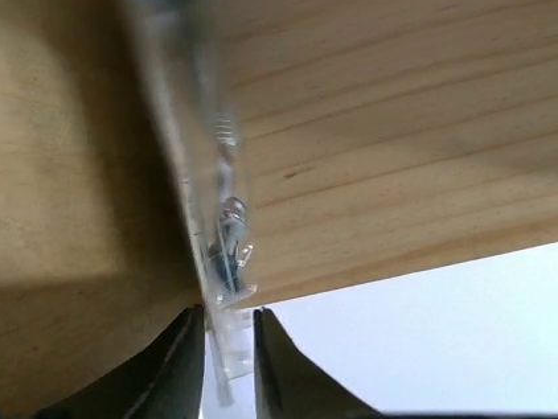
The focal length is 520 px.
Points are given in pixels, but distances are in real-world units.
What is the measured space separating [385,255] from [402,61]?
0.270ft

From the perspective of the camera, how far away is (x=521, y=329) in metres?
0.67

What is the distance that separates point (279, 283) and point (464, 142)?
100 millimetres

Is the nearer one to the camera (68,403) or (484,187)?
(68,403)

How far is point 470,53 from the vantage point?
22.1 cm

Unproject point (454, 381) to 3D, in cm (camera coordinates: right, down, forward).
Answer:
(23.1, 22.7, 68.0)

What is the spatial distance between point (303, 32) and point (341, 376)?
1.873 ft

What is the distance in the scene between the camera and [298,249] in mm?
237

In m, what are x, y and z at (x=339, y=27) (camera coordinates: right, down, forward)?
(0.025, -0.077, 0.230)

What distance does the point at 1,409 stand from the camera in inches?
3.70

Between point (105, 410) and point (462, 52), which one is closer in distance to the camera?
point (105, 410)

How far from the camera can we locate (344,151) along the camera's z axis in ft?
0.76

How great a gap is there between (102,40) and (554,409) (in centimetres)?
70.4

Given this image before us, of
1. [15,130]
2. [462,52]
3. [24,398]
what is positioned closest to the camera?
[24,398]

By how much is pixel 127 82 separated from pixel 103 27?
0.02 m

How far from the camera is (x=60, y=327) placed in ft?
0.39

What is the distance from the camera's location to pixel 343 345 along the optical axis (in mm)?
710

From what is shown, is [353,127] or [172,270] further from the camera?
[353,127]

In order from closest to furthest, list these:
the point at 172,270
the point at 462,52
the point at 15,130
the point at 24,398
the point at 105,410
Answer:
1. the point at 105,410
2. the point at 24,398
3. the point at 15,130
4. the point at 172,270
5. the point at 462,52

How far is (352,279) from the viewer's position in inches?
9.19

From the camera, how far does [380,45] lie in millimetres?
228

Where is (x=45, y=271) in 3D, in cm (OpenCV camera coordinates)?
(-5.5, 1.5, 11.8)

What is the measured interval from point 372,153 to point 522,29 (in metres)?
0.07
